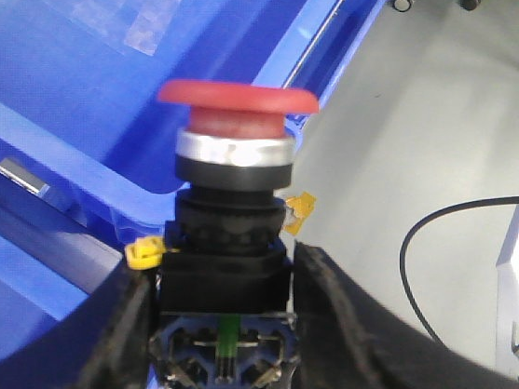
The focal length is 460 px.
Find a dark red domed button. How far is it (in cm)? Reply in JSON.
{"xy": [227, 109], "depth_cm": 10.1}
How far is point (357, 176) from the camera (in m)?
1.35
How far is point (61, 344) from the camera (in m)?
0.07
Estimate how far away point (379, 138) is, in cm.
140.4
